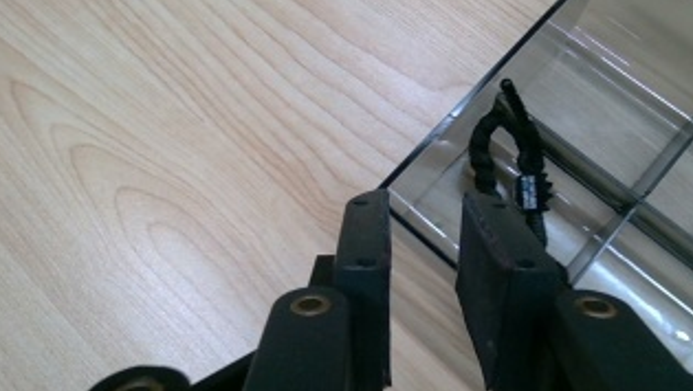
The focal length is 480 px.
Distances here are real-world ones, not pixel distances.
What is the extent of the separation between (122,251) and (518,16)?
18.9 centimetres

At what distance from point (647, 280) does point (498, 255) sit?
0.12m

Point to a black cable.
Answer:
(511, 150)

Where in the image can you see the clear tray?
(691,172)

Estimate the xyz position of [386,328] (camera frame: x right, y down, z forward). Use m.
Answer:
(0.007, 0.022, 0.077)

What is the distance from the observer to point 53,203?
204 mm

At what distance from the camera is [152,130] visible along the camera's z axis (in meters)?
0.21

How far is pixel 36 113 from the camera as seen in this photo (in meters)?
0.22

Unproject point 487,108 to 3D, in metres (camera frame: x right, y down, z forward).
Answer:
(0.057, -0.035, 0.189)

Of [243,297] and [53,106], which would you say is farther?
[53,106]

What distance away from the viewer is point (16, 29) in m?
0.23

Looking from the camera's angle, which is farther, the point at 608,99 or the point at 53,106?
the point at 53,106

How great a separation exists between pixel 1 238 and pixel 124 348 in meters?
0.07

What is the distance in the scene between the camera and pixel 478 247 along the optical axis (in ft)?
0.29

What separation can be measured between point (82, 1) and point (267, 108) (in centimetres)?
10.7

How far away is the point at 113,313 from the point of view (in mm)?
187

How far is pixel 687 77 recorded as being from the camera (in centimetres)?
18.3

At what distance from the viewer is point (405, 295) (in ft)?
0.57

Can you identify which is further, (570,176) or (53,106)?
(53,106)
